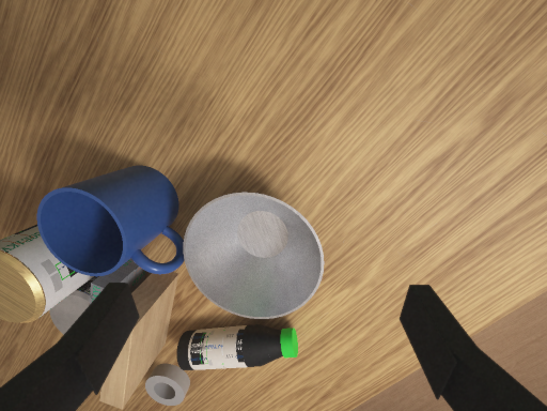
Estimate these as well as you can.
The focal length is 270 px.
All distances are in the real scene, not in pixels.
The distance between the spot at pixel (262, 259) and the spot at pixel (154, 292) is 12 cm.
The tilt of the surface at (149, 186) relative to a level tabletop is 89 deg.
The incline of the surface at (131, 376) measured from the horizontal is 89 deg.
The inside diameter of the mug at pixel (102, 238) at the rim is 7 cm.
